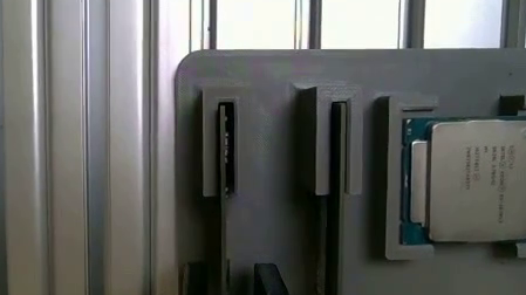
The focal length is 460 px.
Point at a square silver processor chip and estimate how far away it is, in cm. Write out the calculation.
Position in the image: (484, 160)
Edge pixels: (483, 119), (483, 241)
Size in the image = 241 - 119 = 122 px
Physical size ≈ 4.2 cm
Distance from the camera = focal length * physical size / size in the image = 460 * 4.2 / 122 = 15.8 cm
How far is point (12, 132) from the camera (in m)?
0.18
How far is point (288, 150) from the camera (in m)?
0.17
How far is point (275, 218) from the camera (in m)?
0.17
